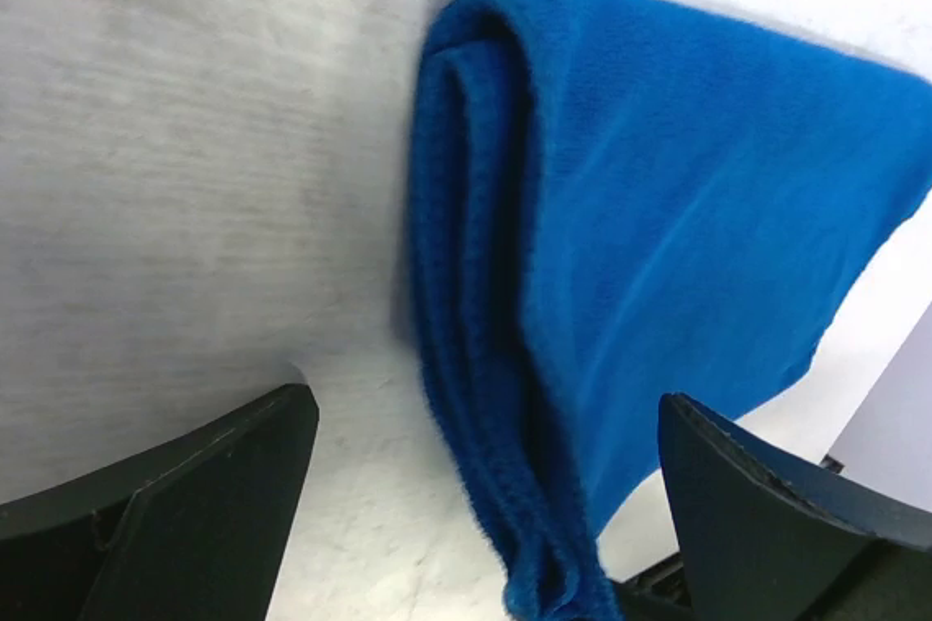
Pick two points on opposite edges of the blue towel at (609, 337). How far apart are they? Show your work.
Real size ≈ 15.8 cm
Edge pixels: (521, 618), (711, 15)
Apparent size = sqrt((711 - 521)^2 + (618 - 15)^2) = 632 px
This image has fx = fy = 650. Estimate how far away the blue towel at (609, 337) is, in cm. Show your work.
Distance = focal length * real size / apparent size = 650 * 15.8 / 632 = 16.2 cm
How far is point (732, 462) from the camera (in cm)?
9.9
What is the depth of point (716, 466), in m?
0.11
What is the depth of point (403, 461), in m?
0.19
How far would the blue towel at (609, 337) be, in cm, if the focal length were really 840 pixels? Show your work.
Distance = focal length * real size / apparent size = 840 * 15.8 / 632 = 21.0 cm
